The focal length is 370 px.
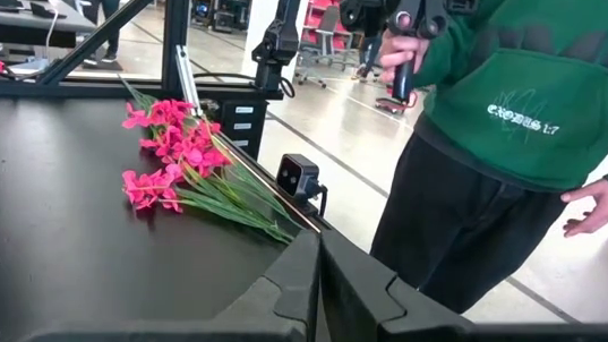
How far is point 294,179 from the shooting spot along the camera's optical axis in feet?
1.502

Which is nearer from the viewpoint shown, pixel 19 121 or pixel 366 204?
pixel 19 121

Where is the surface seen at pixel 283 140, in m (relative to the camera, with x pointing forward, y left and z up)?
(3.243, 0.184, 0.262)

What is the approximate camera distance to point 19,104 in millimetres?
561

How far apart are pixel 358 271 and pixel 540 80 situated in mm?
639

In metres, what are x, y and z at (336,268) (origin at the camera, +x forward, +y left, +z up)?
(0.081, -0.007, -0.022)

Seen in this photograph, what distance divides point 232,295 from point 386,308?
0.272 m

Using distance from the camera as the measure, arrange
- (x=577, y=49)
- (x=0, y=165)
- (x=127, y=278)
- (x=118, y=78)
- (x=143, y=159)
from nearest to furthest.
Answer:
(x=127, y=278), (x=0, y=165), (x=143, y=159), (x=577, y=49), (x=118, y=78)

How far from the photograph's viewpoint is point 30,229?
32.3 centimetres

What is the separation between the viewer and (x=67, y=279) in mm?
283

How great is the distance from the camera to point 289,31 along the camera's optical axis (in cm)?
85.5

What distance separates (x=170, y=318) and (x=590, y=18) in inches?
26.62

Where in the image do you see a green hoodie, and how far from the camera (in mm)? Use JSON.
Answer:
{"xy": [521, 76], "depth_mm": 594}

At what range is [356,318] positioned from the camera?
0.069 meters

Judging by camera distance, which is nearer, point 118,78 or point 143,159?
point 143,159

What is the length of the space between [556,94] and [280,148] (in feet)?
8.386

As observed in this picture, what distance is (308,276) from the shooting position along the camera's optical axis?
73 millimetres

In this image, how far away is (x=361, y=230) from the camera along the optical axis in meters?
2.237
